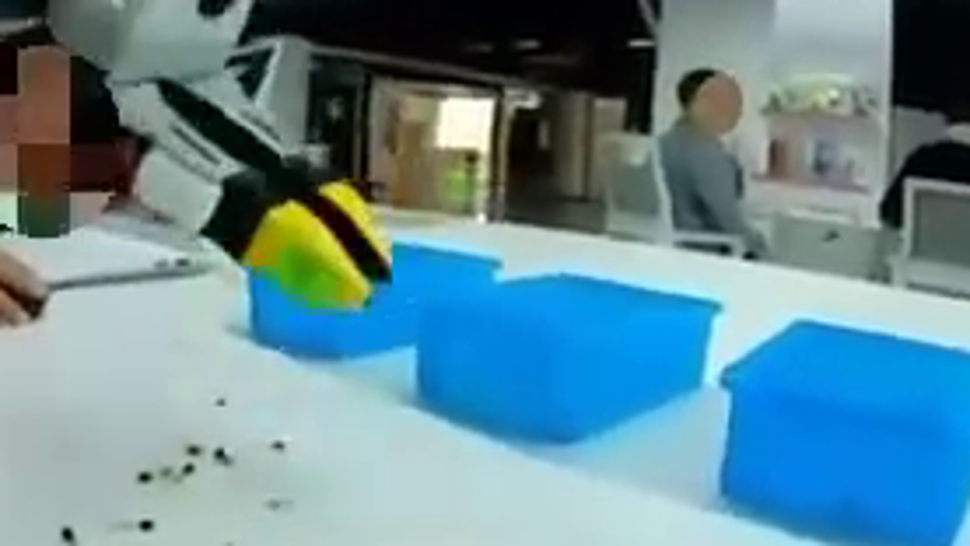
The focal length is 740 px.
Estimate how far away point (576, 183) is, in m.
4.729
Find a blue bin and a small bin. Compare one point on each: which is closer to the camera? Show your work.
Blue bin: pixel (863, 432), depth ≈ 25.2 cm
Small bin: pixel (274, 320), depth ≈ 49.3 cm
Comparison: 25.2 < 49.3
Closer: blue bin
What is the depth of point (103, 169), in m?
0.261
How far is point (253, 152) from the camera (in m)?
0.297
